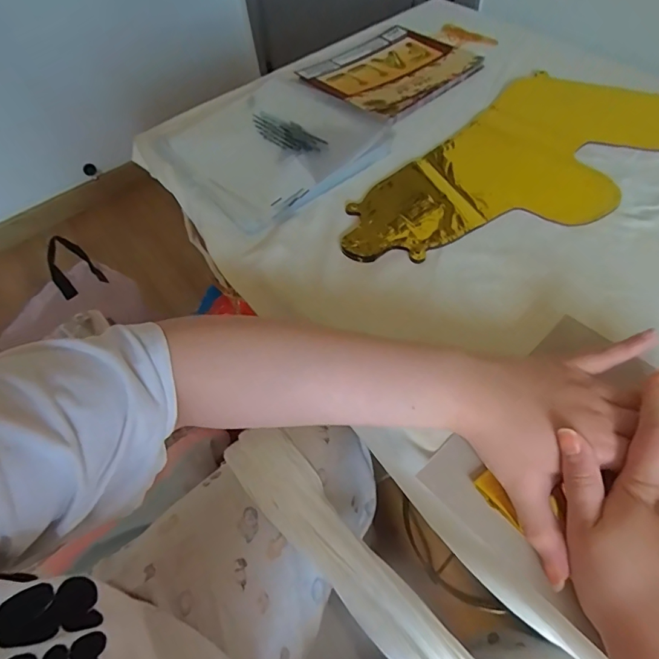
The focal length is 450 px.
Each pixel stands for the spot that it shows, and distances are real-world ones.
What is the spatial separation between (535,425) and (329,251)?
9.76 inches

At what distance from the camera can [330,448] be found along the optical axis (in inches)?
21.53

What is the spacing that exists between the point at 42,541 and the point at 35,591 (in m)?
0.046

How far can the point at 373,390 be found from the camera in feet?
0.997

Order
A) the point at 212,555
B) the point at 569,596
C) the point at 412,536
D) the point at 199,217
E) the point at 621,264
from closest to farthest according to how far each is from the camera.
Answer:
the point at 569,596 → the point at 621,264 → the point at 212,555 → the point at 199,217 → the point at 412,536

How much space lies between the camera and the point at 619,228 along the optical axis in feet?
1.397

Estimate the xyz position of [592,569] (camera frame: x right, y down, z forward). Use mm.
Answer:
(146, 133, 249)

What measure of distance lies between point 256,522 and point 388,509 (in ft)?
2.060

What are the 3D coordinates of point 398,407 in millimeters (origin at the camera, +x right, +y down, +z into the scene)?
(47, 53, 306)

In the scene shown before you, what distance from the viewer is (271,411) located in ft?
1.072

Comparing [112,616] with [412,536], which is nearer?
[112,616]

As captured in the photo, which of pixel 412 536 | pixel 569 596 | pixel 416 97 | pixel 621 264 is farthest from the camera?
pixel 412 536

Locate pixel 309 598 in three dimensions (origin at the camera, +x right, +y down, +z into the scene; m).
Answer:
(-0.022, 0.293, 0.490)

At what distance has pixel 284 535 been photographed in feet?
1.600

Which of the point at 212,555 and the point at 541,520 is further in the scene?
the point at 212,555

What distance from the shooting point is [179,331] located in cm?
33.0

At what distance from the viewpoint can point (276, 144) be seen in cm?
54.6

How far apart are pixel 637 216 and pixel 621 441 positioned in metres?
0.261

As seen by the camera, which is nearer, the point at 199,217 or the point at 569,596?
the point at 569,596

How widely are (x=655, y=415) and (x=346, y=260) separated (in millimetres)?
271

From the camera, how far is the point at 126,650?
27.0cm

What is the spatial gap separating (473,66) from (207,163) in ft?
1.271

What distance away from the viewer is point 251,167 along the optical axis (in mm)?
533
